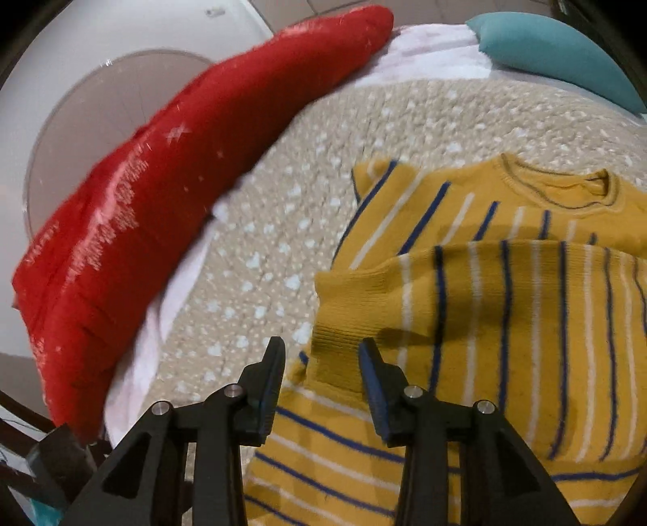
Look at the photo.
Work out how far the point at column 129, row 223 is from the camera's viewpoint. 9.9 inches
Is the gap between the camera and the point at column 371, row 163 smaller than 10 inches? Yes or no? yes
What's the straight distance from the point at column 336, row 421 over to the point at column 434, row 343? 3.0 inches
The point at column 336, row 421 closer than 13 inches to the lens? Yes or no? yes
The point at column 434, row 343 vs the point at column 237, row 467: is the first one farther from the camera? Yes or no? yes
What's the distance to the point at column 489, row 216 from the camera position? 5.2 inches
Checking: how far is the point at column 362, row 460 from my camera right now? 4.7 inches
Determine the distance from the point at column 237, row 467 to the point at column 489, row 216. 7.2 inches
